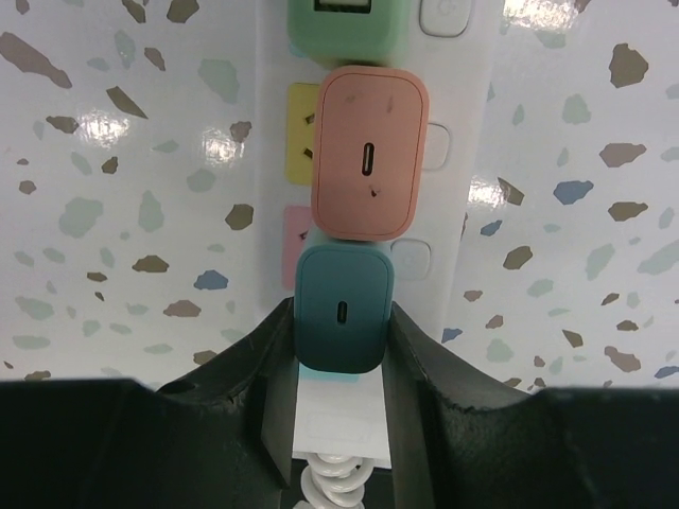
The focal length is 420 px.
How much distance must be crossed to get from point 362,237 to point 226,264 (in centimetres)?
13.1

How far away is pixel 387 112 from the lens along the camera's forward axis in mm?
96

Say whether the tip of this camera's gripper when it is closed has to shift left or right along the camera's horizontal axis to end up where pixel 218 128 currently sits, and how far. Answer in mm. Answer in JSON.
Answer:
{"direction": "left", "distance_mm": 57}

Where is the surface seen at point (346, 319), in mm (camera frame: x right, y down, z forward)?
(0, 17, 120)

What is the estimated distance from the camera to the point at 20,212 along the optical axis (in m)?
0.205

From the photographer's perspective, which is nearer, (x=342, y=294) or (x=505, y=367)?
(x=342, y=294)

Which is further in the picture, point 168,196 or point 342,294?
point 168,196

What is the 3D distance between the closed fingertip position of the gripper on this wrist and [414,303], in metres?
0.029

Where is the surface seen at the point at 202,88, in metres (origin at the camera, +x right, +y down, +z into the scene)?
(-0.063, -0.075, 0.179)

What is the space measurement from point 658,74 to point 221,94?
0.624 feet

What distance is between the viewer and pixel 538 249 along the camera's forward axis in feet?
0.718

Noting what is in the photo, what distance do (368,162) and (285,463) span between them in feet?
0.270

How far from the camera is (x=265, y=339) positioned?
0.345ft

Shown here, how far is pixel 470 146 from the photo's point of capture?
0.434 ft

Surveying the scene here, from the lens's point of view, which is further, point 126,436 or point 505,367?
point 505,367

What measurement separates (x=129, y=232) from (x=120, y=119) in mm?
56

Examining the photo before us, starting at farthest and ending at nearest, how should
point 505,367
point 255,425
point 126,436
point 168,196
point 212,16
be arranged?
point 505,367 → point 168,196 → point 212,16 → point 255,425 → point 126,436

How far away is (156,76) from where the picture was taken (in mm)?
177

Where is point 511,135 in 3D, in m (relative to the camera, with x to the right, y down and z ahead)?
(0.075, -0.058, 0.191)

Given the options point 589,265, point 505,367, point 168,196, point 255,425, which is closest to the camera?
point 255,425

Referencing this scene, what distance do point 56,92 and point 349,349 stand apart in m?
0.171

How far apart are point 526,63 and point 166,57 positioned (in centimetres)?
15.3

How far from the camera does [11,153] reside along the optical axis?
0.191m

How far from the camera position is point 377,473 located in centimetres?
30.0

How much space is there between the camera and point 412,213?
107mm

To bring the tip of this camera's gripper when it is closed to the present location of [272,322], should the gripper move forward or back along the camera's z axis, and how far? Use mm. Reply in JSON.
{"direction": "back", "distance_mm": 30}

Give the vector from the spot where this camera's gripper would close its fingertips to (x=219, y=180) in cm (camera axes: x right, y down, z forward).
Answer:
(-6.0, -5.6, 5.0)
